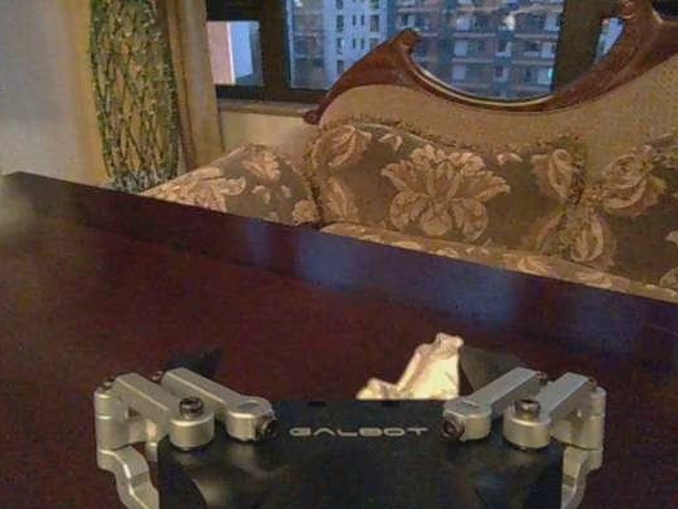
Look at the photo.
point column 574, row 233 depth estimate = 1.2 m.
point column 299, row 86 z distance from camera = 2.5 m.
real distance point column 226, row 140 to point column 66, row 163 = 0.8 m.
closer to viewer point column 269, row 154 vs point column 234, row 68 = Point column 269, row 154.
